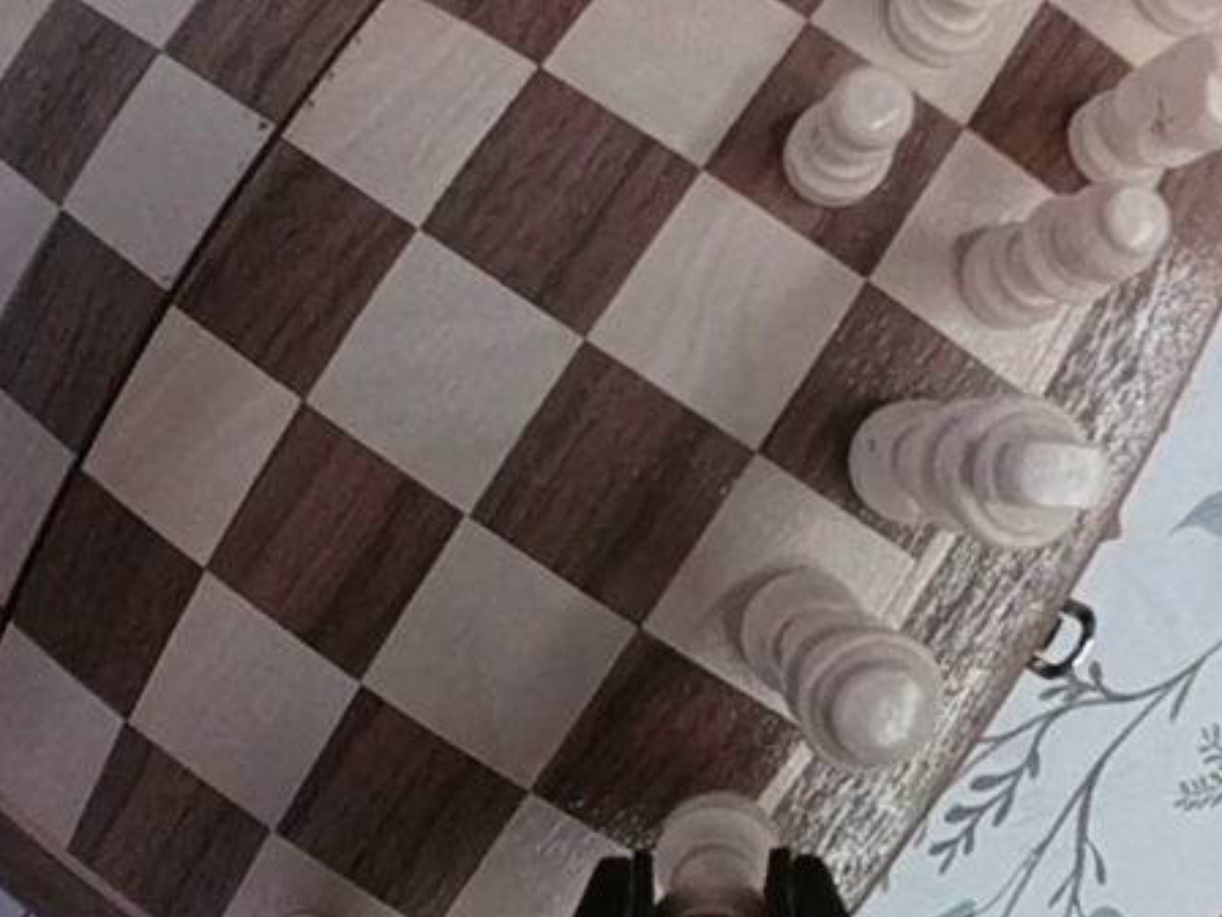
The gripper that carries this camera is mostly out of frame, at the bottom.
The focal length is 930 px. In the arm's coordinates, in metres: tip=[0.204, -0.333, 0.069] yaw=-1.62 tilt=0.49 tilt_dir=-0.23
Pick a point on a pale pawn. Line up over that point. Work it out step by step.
Pale pawn: at (863, 694)
Spot straight below the gripper: (685, 779)
Error right in the image ~ 0.014 m
Error up in the image ~ 0.026 m
Image right, in the arm's axes = (cos(yaw), sin(yaw)) = (cos(-1.62), sin(-1.62)) = (-0.049, -0.999)
Image up, in the arm's axes = (-sin(yaw), cos(yaw)) = (0.999, -0.049)
Move = error right * image right + error up * image up = 0.014 * (-0.049, -0.999) + 0.026 * (0.999, -0.049) = (0.025, -0.015) m
Goal = tip + move = (0.204, -0.333) + (0.025, -0.015) = (0.229, -0.348) m
Distance to move = sqrt(0.025**2 + (-0.015)**2) = 0.029 m
Already lined up (within 0.02 m)? 0.029 >= 0.02, so no
